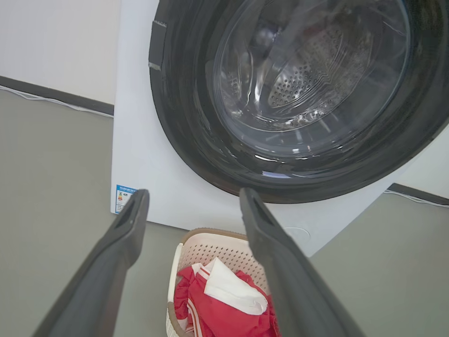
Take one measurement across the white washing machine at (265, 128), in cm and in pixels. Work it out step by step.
Physical span ≈ 56.5 cm
Endpoints: (114, 128), (442, 128)
Span in pixels = 442 - 114 = 328 px
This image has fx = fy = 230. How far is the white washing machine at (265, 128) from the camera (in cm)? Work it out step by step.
Distance = focal length · physical span / span in pixels = 230 · 56.5 / 328 = 39.6 cm
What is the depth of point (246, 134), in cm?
44.5
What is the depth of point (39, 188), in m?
0.628
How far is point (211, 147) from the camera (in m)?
0.440
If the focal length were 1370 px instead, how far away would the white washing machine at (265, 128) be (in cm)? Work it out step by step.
Distance = focal length · physical span / span in pixels = 1370 · 56.5 / 328 = 236.0 cm
